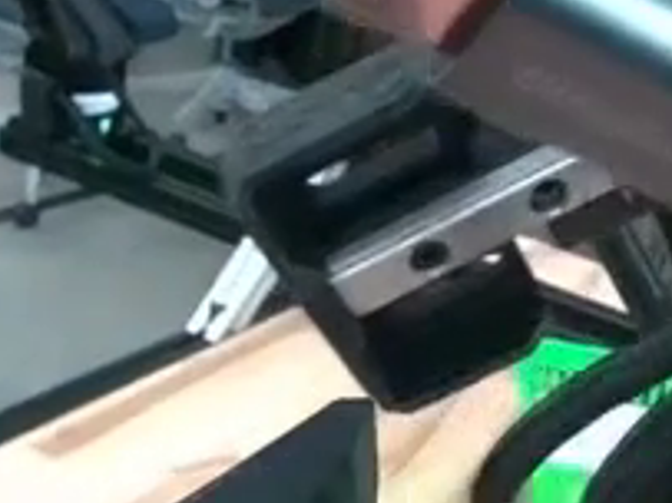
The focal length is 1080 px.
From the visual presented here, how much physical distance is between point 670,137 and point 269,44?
3590 mm

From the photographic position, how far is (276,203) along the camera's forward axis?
155 mm

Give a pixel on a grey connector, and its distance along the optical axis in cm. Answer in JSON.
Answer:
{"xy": [670, 57], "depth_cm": 7.7}

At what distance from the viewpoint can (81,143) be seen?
2.504ft

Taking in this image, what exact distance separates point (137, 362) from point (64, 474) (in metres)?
0.099

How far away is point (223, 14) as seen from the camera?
360.2 centimetres

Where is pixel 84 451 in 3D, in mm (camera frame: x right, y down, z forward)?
(-102, 83, 472)

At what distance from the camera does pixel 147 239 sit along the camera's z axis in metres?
2.876

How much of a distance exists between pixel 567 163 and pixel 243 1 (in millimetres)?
3539

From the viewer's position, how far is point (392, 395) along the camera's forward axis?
0.178 m

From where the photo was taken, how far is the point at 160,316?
8.099ft

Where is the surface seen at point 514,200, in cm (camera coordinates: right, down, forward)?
(2.6, -0.8, 15.5)

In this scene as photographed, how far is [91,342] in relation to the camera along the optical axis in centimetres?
231.7

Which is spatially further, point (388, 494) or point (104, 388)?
point (104, 388)

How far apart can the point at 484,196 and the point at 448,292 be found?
25 mm

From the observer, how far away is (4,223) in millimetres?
2850

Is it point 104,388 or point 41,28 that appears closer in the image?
point 104,388
